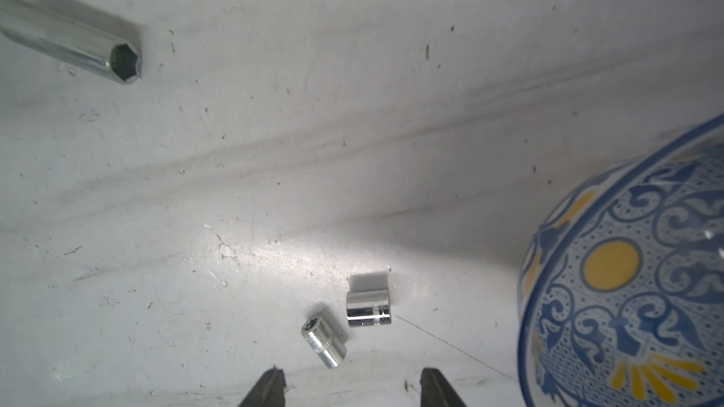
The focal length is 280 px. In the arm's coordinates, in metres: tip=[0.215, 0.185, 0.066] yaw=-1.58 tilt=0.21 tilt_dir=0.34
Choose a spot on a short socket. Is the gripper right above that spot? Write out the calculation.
Short socket: pixel (320, 336)
Where the gripper would land: (362, 308)
Error right in the image ≈ -0.022 m
Error up in the image ≈ -0.017 m
Image right, in the arm's axes = (cos(yaw), sin(yaw)) = (cos(-1.58), sin(-1.58)) = (-0.009, -1.000)
Image up, in the arm's axes = (-sin(yaw), cos(yaw)) = (1.000, -0.009)
Move = error right × image right + error up × image up = -0.022 × (-0.009, -1.000) + (-0.017) × (1.000, -0.009) = (-0.017, 0.022) m
Target = tip + move = (0.215, 0.185) + (-0.017, 0.022) = (0.198, 0.207) m
Length of the move = √((-0.017)² + 0.022²) = 0.028 m
Lined up (within 0.02 m)? 0.028 ≥ 0.02, so no
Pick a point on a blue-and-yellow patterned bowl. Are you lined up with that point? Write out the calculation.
Blue-and-yellow patterned bowl: pixel (641, 283)
Where the gripper would land: (362, 308)
Error right in the image ≈ 0.125 m
Error up in the image ≈ 0.019 m
Image right, in the arm's axes = (cos(yaw), sin(yaw)) = (cos(-1.58), sin(-1.58)) = (-0.009, -1.000)
Image up, in the arm's axes = (-sin(yaw), cos(yaw)) = (1.000, -0.009)
Move = error right × image right + error up × image up = 0.125 × (-0.009, -1.000) + 0.019 × (1.000, -0.009) = (0.018, -0.125) m
Target = tip + move = (0.215, 0.185) + (0.018, -0.125) = (0.233, 0.060) m
Length of the move = √(0.018² + (-0.125)²) = 0.126 m
Lined up (within 0.02 m)? 0.126 ≥ 0.02, so no
